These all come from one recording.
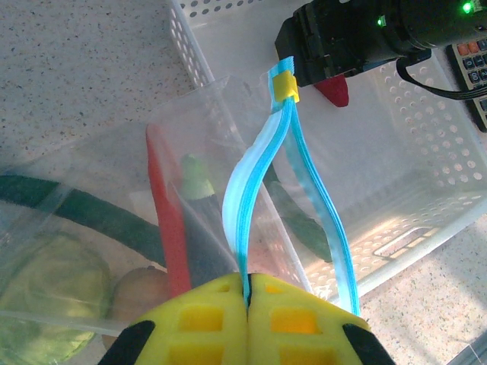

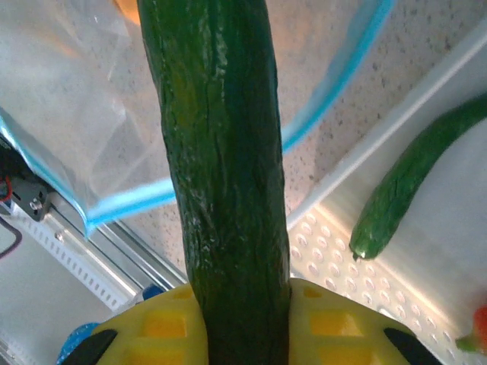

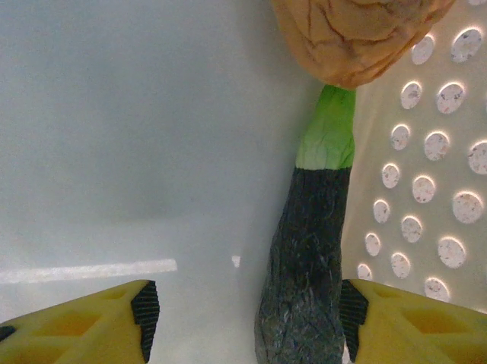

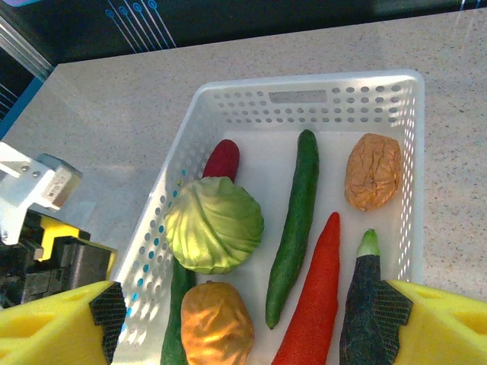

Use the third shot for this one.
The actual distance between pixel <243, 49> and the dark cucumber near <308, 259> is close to 8 cm.
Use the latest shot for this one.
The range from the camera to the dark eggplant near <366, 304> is 25 cm.
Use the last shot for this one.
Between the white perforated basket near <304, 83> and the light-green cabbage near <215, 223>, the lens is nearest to the light-green cabbage.
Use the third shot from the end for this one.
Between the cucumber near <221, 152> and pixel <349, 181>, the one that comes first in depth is the cucumber near <221, 152>.
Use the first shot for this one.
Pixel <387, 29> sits 20 cm from the camera.
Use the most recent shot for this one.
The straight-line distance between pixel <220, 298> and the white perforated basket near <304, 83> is 24 cm.
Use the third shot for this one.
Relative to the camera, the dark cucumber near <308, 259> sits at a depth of 11 cm.
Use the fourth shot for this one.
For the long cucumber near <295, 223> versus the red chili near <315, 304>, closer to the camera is the red chili.
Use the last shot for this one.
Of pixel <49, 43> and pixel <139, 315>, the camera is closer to pixel <139, 315>.
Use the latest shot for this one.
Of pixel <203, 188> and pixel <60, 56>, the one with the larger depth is pixel <60, 56>.
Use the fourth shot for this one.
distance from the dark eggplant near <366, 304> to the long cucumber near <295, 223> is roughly 10 cm
